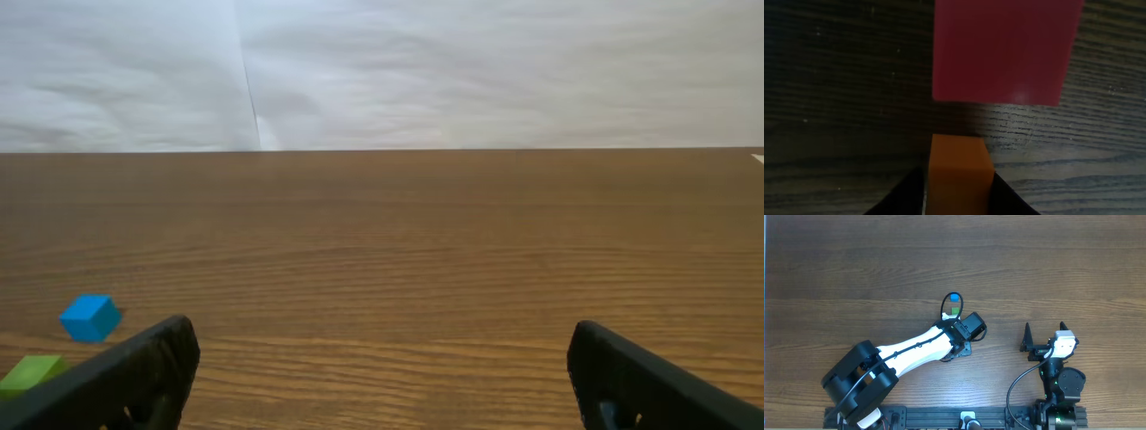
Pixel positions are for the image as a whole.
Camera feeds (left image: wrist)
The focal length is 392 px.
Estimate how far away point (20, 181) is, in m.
0.577
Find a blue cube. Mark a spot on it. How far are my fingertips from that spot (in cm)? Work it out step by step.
Where the fingertips would meet: at (381, 339), depth ≈ 9.9 cm
Blue cube: at (88, 316), depth ≈ 30.9 cm
Forward = object depth − fingertip depth = 30.9 − 9.9 = 21.0 cm
Right of the fingertips ≈ -23.3 cm
Down from the fingertips ≈ 4.8 cm
Straight-line distance = √(forward² + right² + down²) = √(21.0² + (-23.3)² + 4.8²) = 31.7 cm
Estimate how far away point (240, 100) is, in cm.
60.6
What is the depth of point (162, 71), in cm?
58.8
